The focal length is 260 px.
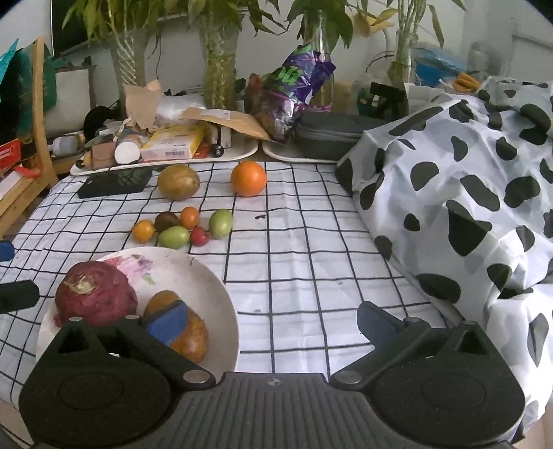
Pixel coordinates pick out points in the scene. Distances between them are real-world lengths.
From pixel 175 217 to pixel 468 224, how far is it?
13.31 inches

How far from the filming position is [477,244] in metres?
0.201

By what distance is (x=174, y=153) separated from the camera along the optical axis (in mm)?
449

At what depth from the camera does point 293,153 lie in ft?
1.541

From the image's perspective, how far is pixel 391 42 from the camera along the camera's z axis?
77.1 centimetres

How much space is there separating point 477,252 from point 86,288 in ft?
1.132

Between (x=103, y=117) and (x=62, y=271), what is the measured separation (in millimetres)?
759

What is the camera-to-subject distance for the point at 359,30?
0.738m

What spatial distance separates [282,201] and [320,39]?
412mm

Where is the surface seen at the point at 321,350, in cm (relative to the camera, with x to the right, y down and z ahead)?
(4.2, 9.5, 20.9)

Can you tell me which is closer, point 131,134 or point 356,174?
point 356,174

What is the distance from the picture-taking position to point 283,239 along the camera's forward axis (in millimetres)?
311

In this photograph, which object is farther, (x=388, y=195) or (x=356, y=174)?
(x=356, y=174)

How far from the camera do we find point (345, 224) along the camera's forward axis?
1.106 feet

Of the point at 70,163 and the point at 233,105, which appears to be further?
the point at 70,163

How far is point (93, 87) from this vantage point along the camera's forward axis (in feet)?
2.574

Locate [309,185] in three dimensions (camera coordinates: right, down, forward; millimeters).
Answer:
(56, -87, 404)

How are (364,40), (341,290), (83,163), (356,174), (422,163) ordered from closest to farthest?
(341,290) < (422,163) < (356,174) < (83,163) < (364,40)

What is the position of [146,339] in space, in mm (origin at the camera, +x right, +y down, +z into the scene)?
(-40, 31, 70)

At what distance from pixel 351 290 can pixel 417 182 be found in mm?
185

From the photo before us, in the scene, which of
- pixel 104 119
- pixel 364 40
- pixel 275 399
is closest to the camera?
pixel 275 399

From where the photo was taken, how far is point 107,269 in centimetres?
18.1

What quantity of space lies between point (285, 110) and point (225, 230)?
11.55 inches
